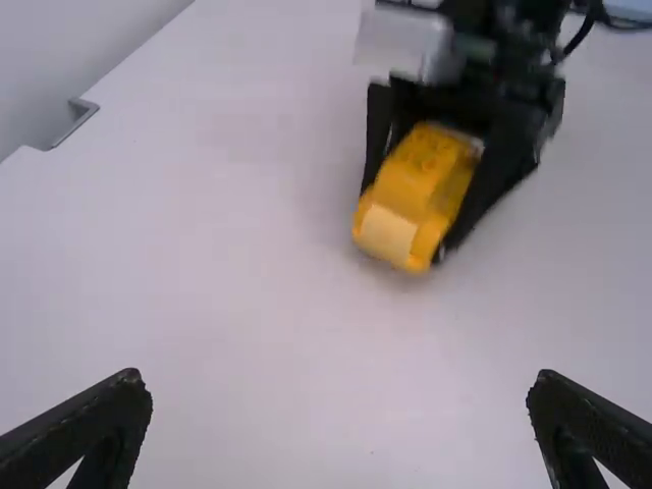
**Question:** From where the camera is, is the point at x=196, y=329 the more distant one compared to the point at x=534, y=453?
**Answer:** yep

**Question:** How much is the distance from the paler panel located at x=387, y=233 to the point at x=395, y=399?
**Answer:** roughly 94 millimetres

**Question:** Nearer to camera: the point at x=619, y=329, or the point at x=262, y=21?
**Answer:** the point at x=619, y=329

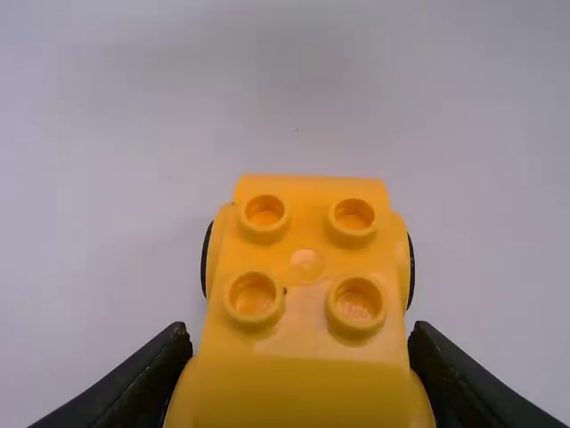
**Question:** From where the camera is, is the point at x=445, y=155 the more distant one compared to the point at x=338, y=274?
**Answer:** yep

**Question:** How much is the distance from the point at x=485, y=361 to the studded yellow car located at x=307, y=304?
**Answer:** roughly 79 millimetres

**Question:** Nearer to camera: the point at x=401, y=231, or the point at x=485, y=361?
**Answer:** the point at x=401, y=231

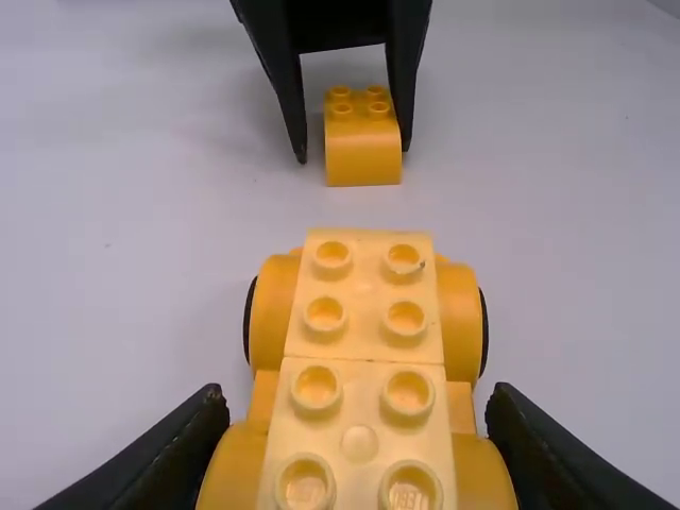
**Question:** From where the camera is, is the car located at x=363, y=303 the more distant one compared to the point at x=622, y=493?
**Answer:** yep

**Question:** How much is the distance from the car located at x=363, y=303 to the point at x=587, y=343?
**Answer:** roughly 83 millimetres

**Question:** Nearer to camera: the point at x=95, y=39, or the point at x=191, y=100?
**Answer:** the point at x=191, y=100

